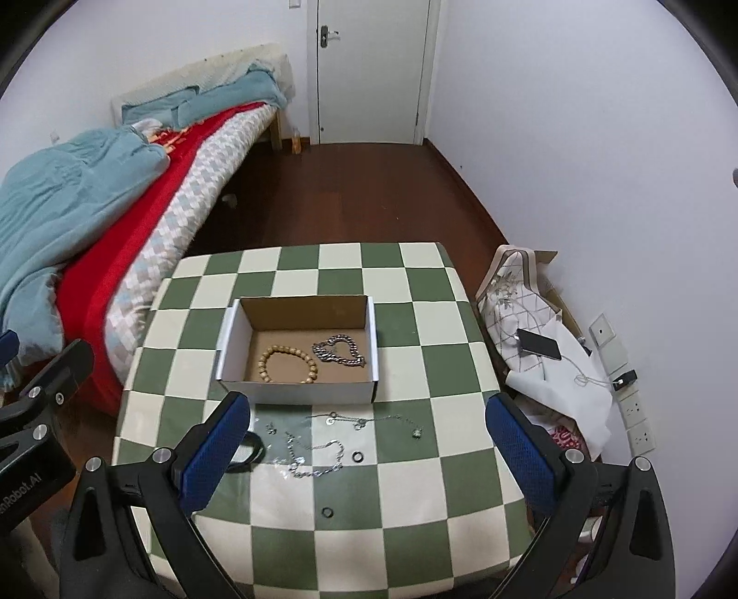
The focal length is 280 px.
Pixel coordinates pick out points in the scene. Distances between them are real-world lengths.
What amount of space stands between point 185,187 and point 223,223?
0.686 meters

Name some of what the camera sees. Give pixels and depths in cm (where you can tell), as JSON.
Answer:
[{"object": "thin necklace", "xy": [369, 420]}, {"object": "thin silver bracelet", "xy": [316, 456]}, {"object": "phone", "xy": [538, 344], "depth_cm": 69.3}, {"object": "heavy silver chain", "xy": [339, 351]}, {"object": "wooden bead bracelet", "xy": [288, 367]}, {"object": "shut door", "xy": [369, 69], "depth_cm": 152.8}]

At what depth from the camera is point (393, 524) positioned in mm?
255

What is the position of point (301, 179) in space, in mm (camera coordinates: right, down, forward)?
(-409, -842, 1608)

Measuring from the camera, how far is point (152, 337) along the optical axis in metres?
0.382

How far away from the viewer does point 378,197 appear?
4.884ft

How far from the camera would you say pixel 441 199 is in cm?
153.1

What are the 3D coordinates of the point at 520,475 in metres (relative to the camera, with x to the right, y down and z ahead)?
(0.050, 0.053, 0.073)

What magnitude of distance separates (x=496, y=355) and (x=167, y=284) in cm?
85.5

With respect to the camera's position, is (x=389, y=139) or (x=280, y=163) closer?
(x=280, y=163)

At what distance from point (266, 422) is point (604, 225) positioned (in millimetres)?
967

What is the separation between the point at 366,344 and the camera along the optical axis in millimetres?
398

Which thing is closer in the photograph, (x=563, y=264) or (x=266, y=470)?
(x=266, y=470)

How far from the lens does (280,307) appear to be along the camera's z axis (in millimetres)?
368

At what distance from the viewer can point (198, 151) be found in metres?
0.813

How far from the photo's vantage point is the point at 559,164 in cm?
73.3

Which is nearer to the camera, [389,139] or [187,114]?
[187,114]

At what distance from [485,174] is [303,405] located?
4.784 ft
